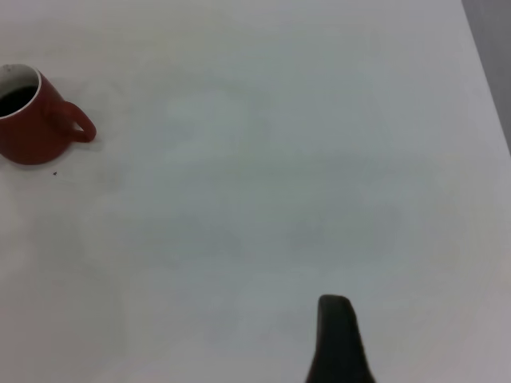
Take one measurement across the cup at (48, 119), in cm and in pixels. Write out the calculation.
True size: about 9.3 cm
Opposite edges: (48, 80), (48, 161)
Size in pixels = 161 - 80 = 81 px
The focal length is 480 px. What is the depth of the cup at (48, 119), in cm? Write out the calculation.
Depth = focal length * true size / size in pixels = 480 * 9.3 / 81 = 55.1 cm
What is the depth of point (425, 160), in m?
0.553
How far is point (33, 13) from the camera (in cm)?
69.5
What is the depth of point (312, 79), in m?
0.617
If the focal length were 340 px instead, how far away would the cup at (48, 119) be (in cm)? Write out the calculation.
Depth = focal length * true size / size in pixels = 340 * 9.3 / 81 = 39.0 cm
